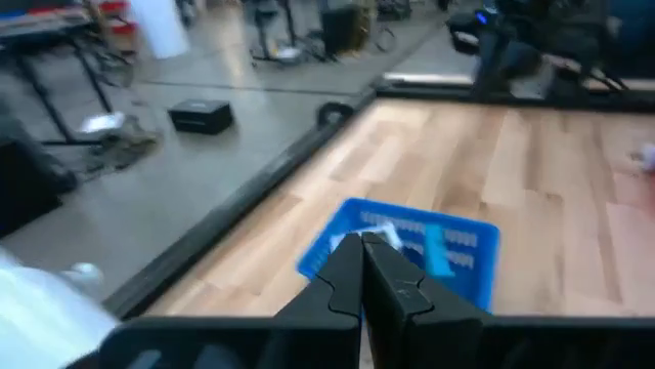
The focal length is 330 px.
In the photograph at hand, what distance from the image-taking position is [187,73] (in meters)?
4.494

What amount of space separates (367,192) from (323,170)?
95 millimetres

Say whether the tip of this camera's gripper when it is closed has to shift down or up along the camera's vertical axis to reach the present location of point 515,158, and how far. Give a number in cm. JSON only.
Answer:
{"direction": "up", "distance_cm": 6.2}

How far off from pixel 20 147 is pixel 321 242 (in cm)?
243.4

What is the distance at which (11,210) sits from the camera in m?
1.955

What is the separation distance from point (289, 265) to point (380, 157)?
25.3 cm

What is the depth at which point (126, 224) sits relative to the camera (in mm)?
1901

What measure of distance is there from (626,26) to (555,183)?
60.8cm

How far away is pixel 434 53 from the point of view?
3798 millimetres

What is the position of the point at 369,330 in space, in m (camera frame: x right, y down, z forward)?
(0.011, 0.038, 0.089)

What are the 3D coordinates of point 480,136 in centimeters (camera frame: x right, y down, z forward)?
(25.2, -8.5, 55.4)

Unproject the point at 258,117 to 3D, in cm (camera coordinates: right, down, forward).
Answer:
(-64.7, -63.0, 297.9)

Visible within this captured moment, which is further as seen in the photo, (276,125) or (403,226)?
(276,125)

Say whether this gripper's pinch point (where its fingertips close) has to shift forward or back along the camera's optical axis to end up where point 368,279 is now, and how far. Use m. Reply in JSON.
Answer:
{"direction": "back", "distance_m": 0.025}

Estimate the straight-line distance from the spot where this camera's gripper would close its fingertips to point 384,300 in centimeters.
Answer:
3.6

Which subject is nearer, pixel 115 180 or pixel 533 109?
pixel 533 109

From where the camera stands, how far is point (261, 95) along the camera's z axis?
136.59 inches

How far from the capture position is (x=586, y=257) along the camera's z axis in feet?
1.077

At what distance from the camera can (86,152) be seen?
2791 mm

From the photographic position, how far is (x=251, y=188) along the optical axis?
0.487m

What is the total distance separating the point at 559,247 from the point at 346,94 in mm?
2970

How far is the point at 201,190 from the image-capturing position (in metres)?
2.101

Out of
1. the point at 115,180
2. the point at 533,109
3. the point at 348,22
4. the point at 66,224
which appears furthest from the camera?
the point at 348,22

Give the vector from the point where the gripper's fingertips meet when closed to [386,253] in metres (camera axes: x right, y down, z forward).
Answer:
(0.005, -0.002, -0.022)

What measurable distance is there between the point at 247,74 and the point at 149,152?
193.3 cm

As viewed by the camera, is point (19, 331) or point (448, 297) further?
point (19, 331)

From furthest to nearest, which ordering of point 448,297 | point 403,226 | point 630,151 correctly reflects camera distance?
point 630,151 → point 403,226 → point 448,297
